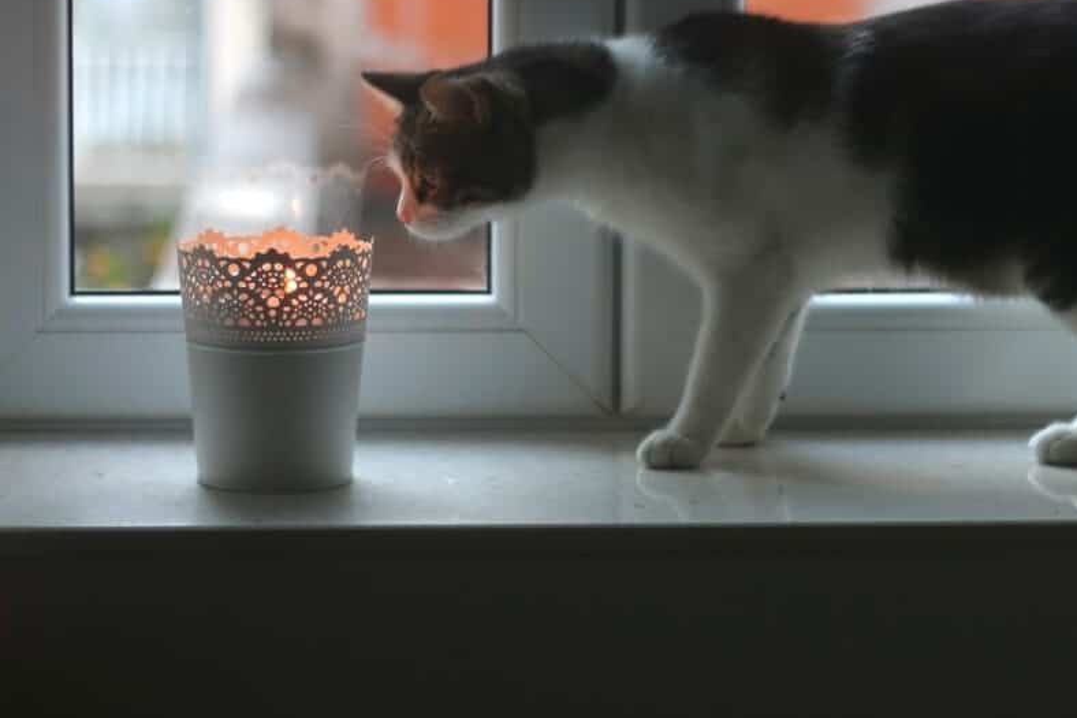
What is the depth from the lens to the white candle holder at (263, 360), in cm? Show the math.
Opposite edges: (274, 228), (274, 490)
Actual size across the line of sight ≈ 14.2 cm
Size in pixels = 490 − 228 = 262 px
Focal length ≈ 4420 px
Distance = focal length × actual size ÷ size in pixels = 4420 × 14.2 ÷ 262 = 239.6 cm
